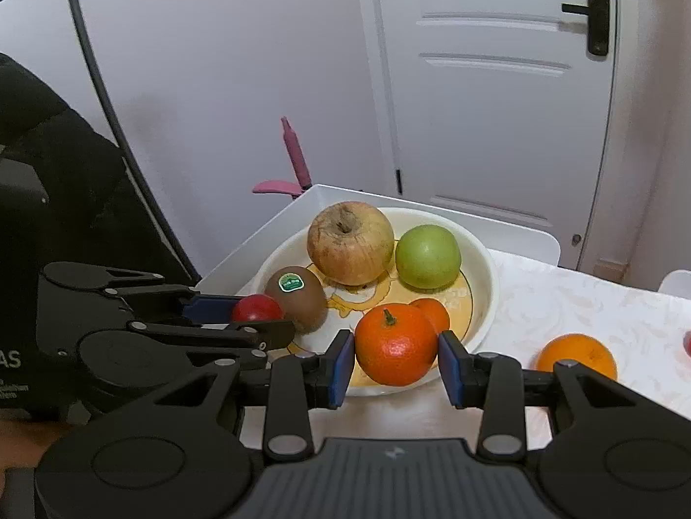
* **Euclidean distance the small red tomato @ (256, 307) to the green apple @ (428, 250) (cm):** 13.7
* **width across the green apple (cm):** 5.1
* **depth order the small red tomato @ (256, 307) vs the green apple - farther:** green apple
